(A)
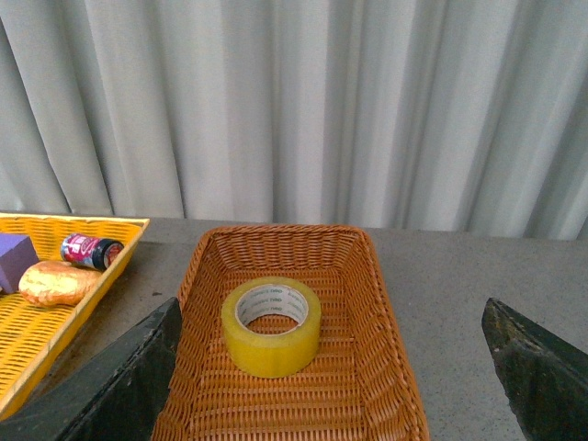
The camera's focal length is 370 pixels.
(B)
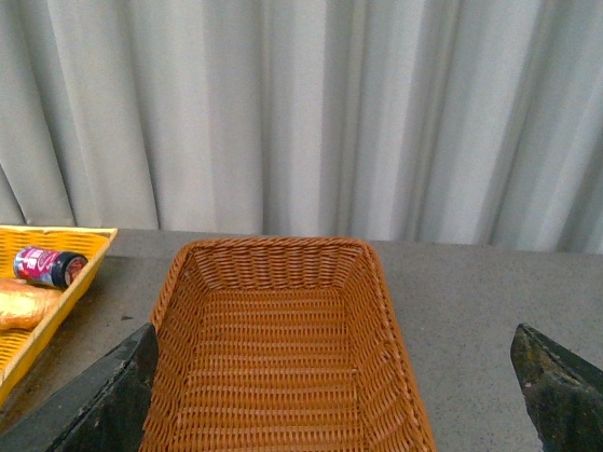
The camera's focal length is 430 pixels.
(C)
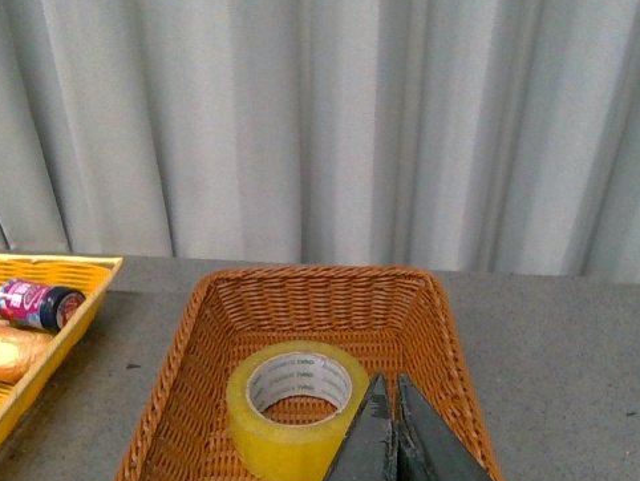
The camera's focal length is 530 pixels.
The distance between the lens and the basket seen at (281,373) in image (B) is 17 inches.
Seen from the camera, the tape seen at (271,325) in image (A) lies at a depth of 18 inches.
